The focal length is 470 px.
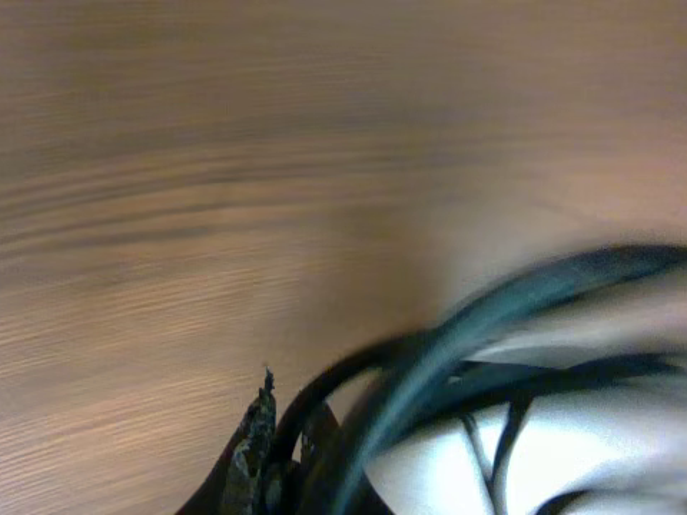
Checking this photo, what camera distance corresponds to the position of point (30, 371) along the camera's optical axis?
17.4 cm

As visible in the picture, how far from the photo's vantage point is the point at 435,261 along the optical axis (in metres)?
0.252

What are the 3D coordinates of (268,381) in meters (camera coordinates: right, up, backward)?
(-0.036, -0.058, -0.216)

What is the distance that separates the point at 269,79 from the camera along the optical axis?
21.3 centimetres

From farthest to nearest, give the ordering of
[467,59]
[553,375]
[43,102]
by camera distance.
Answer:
1. [553,375]
2. [467,59]
3. [43,102]

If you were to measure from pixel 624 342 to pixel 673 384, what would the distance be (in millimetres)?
53

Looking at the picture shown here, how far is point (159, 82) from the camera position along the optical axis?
193 mm

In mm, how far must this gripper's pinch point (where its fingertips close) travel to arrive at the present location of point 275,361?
125

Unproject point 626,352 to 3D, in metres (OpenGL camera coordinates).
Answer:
(0.177, -0.060, -0.309)

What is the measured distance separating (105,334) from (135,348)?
0.014 meters

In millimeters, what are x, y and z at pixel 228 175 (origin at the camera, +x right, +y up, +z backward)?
(-52, 37, -206)

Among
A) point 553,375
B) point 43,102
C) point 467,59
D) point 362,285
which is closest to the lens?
point 43,102

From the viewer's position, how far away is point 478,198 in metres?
0.262

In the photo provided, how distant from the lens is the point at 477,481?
265 millimetres

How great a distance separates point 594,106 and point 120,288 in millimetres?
289

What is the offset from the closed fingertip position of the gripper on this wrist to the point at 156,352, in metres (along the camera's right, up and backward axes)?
(-0.071, -0.007, -0.100)

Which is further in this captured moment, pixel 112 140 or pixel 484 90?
pixel 484 90

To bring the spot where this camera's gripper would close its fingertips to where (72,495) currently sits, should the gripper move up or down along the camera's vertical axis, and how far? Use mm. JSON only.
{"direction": "down", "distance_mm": 65}

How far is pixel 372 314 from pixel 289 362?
4.9 cm

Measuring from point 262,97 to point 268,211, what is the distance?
0.052m

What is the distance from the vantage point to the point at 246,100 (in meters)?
0.209

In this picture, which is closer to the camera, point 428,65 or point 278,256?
point 278,256

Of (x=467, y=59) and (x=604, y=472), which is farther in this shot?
(x=604, y=472)

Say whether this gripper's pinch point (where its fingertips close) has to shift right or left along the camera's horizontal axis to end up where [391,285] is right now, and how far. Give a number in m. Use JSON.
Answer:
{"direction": "right", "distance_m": 0.034}

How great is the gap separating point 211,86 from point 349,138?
7.0cm

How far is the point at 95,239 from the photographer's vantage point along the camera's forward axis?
183mm

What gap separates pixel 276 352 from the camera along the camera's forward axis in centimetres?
21.7
